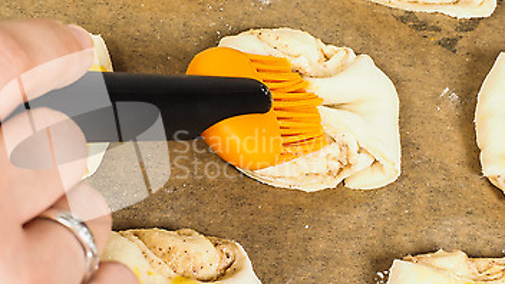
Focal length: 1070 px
### I want to know how far the black brush handle is from the camera. Roughly is fine. Spell it out.
thirty-six centimetres

### Is the camera more than 30 centimetres away from the pastry brush? Answer yes or no.
yes

### Camera distance of the silver ring? Roughly is fine. Spell it out.
twenty-nine centimetres

### what depth is point (379, 197) at
Roughly is fine. Spell it out.
forty-six centimetres

### Could you estimate how far point (203, 201) is from the camera? Roughly is fine. Spell it out.
forty-five centimetres

### Depth reading at point (121, 245)? Roughly is fine. Spell it out.
forty-two centimetres

### Point (126, 22) — depth? Roughly is fine. Spell it out.
forty-eight centimetres

### I need the actual distance from the black brush handle seen at (148, 103) to the silver ring seen at (81, 238), not the on-screen one. Roughly is fine. Spell it out.
eight centimetres

